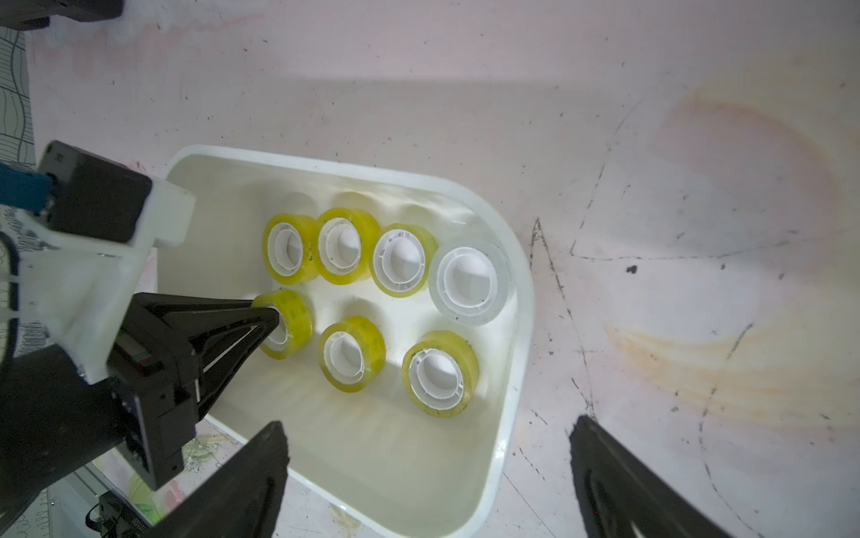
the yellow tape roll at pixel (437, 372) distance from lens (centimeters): 20
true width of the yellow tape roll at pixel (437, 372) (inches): 2
